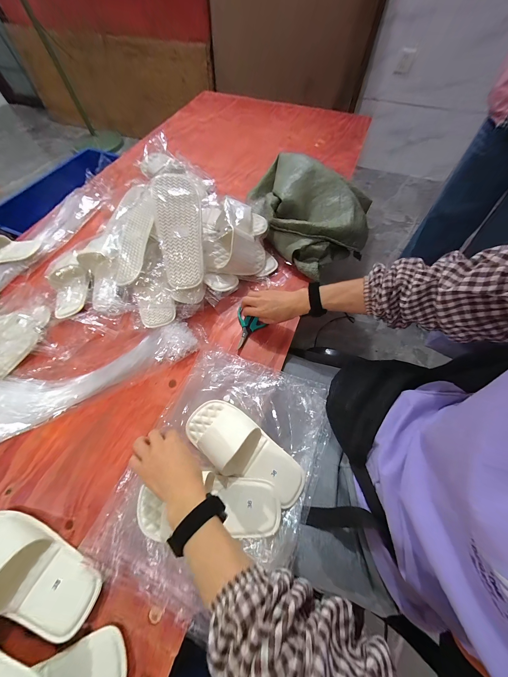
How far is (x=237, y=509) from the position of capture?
0.37 meters

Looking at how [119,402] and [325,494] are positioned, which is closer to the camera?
[325,494]

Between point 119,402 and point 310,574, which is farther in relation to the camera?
point 119,402

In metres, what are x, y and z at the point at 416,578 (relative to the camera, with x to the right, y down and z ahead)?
(0.190, 0.281, 0.263)

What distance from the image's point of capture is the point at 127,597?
33.8 centimetres

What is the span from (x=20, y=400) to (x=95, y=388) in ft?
0.45

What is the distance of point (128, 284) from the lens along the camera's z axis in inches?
20.29

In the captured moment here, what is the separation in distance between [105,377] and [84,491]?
0.695 feet

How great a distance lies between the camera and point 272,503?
370 millimetres

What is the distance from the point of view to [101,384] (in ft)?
1.60

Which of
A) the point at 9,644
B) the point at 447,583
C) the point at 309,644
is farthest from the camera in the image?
the point at 9,644

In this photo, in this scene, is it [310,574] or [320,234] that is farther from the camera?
[320,234]

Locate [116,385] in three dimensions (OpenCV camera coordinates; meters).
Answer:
(-0.296, 0.101, 0.485)

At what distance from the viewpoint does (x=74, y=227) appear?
0.70 m

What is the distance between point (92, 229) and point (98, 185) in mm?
239

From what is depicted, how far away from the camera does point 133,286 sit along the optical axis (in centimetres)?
51.6

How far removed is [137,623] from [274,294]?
0.58 m

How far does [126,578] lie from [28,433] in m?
0.32

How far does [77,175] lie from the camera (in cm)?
112.4

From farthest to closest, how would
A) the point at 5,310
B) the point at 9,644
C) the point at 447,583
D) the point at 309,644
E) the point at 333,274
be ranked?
the point at 333,274
the point at 5,310
the point at 9,644
the point at 447,583
the point at 309,644

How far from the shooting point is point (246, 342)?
20.90 inches

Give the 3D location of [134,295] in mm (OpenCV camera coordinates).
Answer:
(-274, -100, 519)
